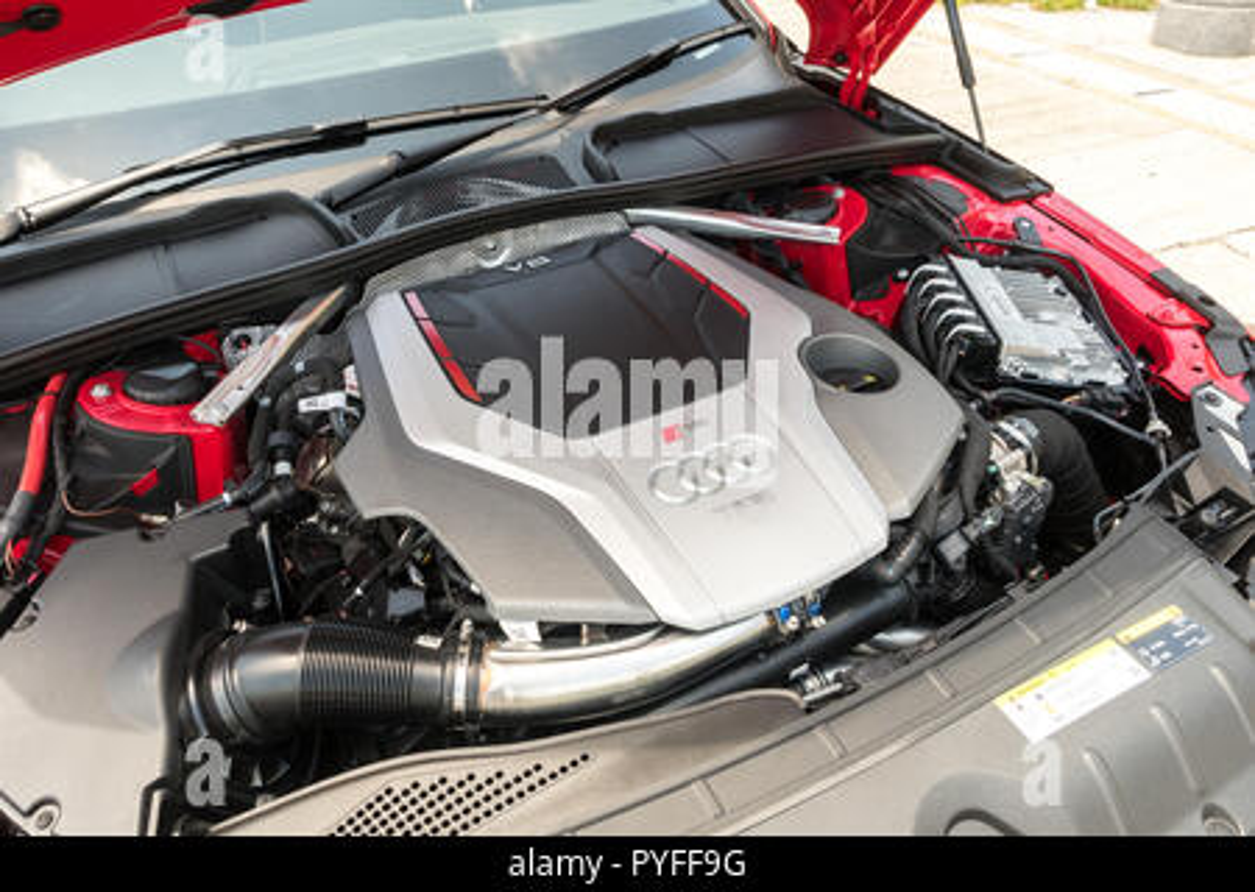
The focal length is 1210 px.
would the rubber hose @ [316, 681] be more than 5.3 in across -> Nope.
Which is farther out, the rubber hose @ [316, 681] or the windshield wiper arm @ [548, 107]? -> windshield wiper arm
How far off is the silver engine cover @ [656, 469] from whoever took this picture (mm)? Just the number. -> 1189
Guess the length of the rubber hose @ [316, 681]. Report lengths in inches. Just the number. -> 9.0
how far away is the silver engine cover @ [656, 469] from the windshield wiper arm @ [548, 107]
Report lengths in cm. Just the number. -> 68.0
